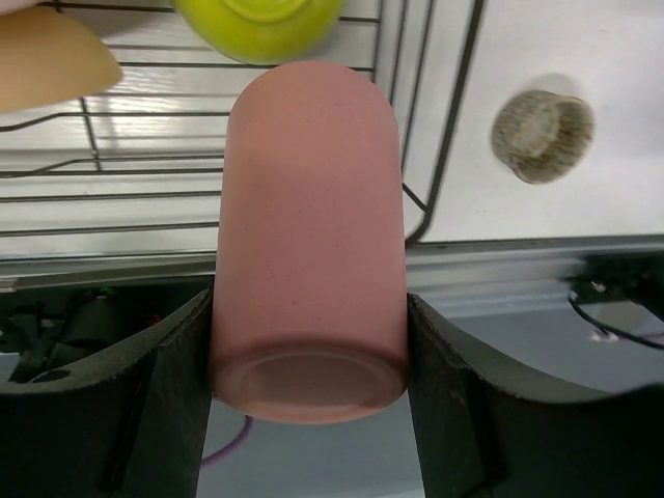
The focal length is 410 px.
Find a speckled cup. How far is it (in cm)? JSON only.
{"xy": [309, 313], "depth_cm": 10.2}
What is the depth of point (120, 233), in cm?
33.3
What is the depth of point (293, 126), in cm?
12.6
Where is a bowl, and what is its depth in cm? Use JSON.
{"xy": [254, 31], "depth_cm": 21.1}
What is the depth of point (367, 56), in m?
0.30
